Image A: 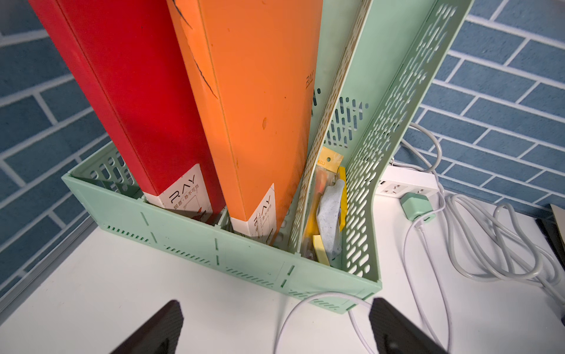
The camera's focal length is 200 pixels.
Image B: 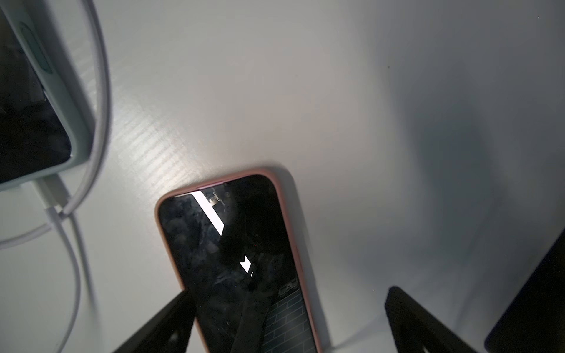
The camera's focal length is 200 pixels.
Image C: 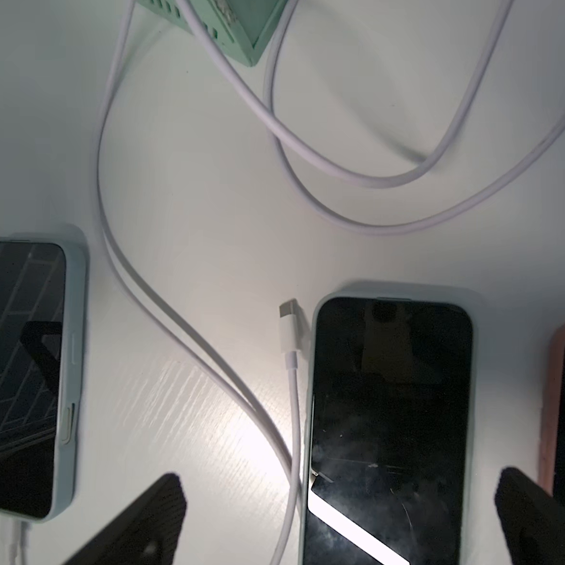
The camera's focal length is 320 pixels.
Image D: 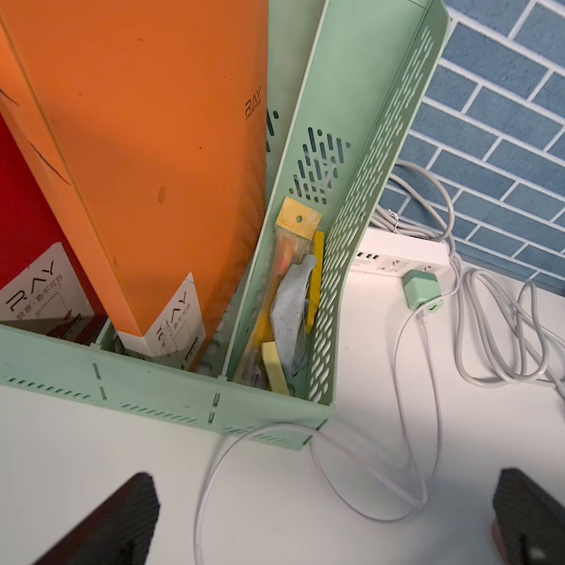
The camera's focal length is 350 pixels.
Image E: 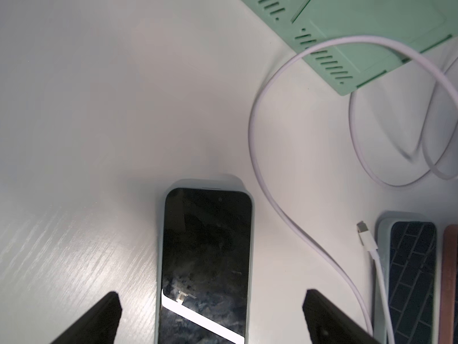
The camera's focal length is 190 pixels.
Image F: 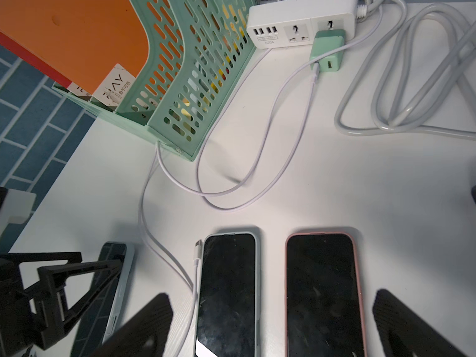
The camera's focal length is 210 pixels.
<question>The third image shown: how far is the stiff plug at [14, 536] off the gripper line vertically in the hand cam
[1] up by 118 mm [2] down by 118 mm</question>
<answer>[2] down by 118 mm</answer>
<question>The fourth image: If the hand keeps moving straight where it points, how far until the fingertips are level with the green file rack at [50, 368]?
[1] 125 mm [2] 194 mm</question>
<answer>[1] 125 mm</answer>
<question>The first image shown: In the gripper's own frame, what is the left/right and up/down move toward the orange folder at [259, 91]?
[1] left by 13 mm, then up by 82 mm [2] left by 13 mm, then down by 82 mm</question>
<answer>[1] left by 13 mm, then up by 82 mm</answer>
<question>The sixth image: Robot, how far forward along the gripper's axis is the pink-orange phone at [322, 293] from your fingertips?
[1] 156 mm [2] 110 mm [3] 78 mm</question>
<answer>[3] 78 mm</answer>
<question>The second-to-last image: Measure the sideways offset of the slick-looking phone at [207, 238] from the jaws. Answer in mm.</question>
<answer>Left by 4 mm</answer>
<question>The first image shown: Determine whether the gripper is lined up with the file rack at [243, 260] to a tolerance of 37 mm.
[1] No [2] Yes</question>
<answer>[1] No</answer>
